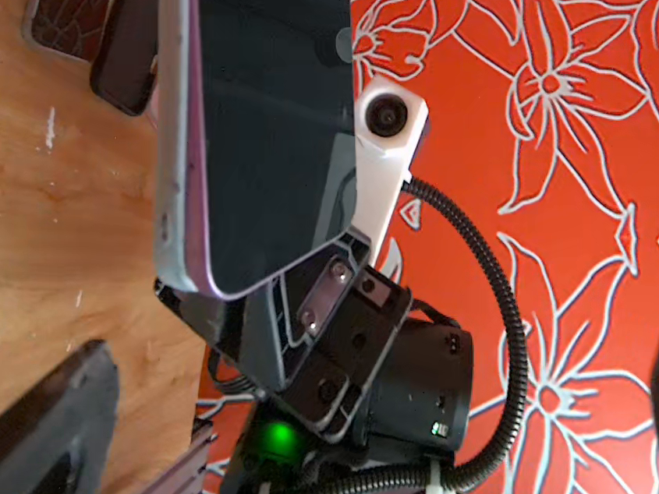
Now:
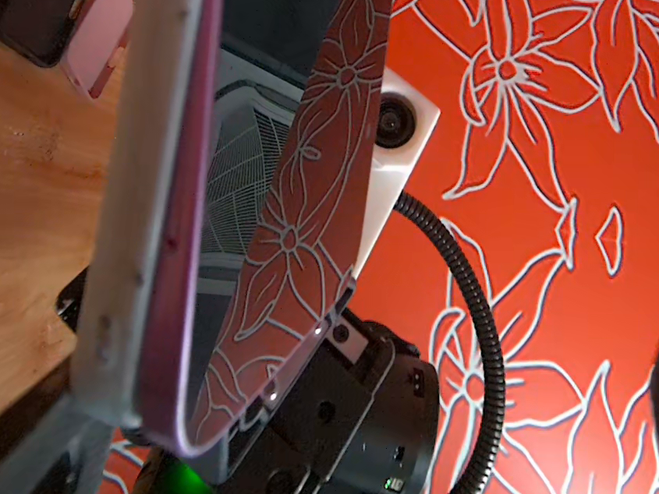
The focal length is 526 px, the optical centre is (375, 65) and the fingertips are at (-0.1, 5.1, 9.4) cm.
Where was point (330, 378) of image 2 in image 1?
[361, 317]
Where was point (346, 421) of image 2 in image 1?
[376, 345]
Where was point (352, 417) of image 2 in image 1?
[381, 341]
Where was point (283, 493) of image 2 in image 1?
[330, 395]
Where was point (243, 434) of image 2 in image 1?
[294, 350]
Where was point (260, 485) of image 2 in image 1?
[312, 391]
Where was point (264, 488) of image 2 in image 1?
[316, 393]
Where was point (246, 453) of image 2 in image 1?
[300, 368]
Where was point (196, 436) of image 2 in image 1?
[223, 285]
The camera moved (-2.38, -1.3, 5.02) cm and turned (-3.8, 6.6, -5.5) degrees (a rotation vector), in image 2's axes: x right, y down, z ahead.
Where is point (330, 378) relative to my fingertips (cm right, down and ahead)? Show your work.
Same point in image 1: (361, 317)
Lens distortion: small
With the camera's turn undone = (361, 317) rotated by (3.8, -6.6, 5.5) degrees = (279, 273)
Disparity in y = 273 - 378 = -105 px
Pixels from centre = 273 - 65 = 208 px
Depth = (focal length × move down - pixels from centre × move ahead) / disparity = (526 × (-1.3) - 208 × 5.02) / (-105) = (-683.8 - 1044.16) / (-105) = -1727.96 / (-105) = 16.5 cm
Right of the camera ≈ -1.4 cm
Down from the camera ≈ 9.2 cm
Offset = (right, down, depth) - fingertips = (-1.4, 9.2, 16.5) - (-0.1, 5.1, 9.4) = (-1.3, 4.1, 7.1) cm
Would the fingertips close on that exact spot? no
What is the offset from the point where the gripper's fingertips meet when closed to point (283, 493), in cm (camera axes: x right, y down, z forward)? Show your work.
Same point in image 1: (330, 395)
Lens distortion: small
With the camera's turn undone = (330, 395) rotated by (3.8, -6.6, 5.5) degrees = (242, 346)
Disparity in y = 346 - 493 = -147 px
Pixels from centre = 346 - 65 = 281 px
Depth = (focal length × move down - pixels from centre × move ahead) / disparity = (526 × (-1.3) - 281 × 5.02) / (-147) = (-683.8 - 1410.62) / (-147) = -2094.42 / (-147) = 14.2 cm
Right of the camera ≈ -2.5 cm
Down from the camera ≈ 10.8 cm
Offset = (right, down, depth) - fingertips = (-2.5, 10.8, 14.2) - (-0.1, 5.1, 9.4) = (-2.4, 5.7, 4.8) cm
Would the fingertips close on that exact spot? no
